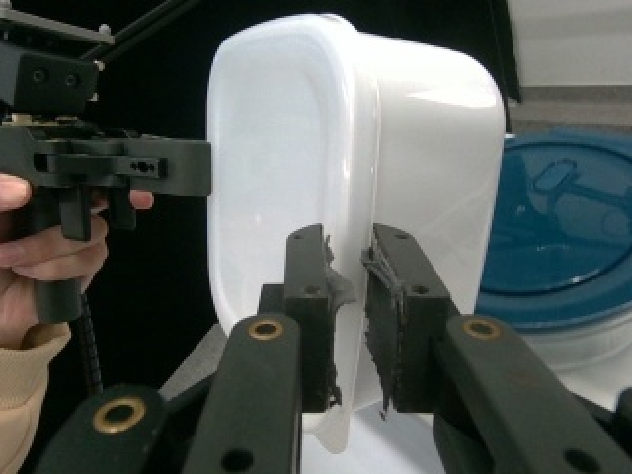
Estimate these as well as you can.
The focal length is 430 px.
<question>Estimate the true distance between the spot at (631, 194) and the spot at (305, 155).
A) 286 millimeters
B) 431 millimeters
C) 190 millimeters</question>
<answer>C)</answer>
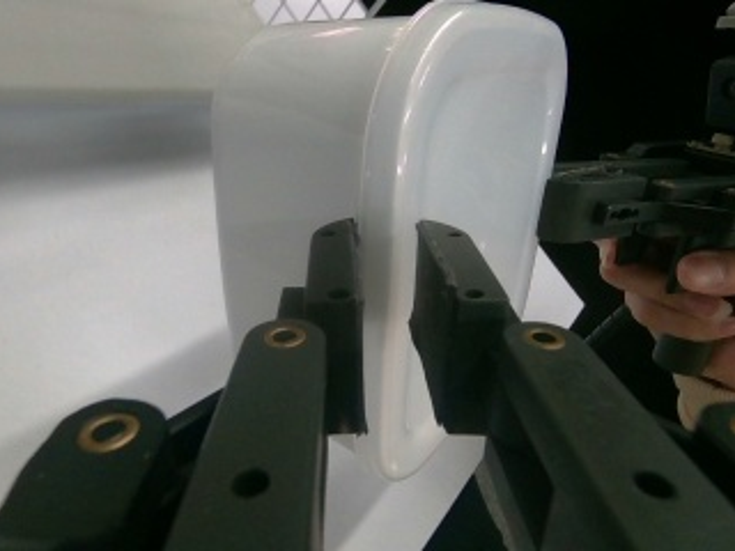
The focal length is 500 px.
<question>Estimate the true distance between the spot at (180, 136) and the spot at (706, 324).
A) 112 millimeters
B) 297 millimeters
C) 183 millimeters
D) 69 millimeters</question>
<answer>B)</answer>
